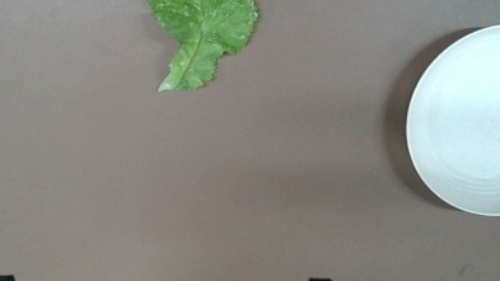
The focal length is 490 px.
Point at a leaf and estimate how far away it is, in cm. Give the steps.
Location: (201, 3)
Edges: (161, 26), (257, 14)
Apparent span = √((257 - 161)² + (26 - 14)²) = 97 px
Actual span ≈ 11.2 cm
Depth = focal length × actual span / apparent span = 490 × 11.2 / 97 = 56.6 cm
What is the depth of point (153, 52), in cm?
59.4
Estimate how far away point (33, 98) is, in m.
0.607
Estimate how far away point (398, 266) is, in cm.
62.6
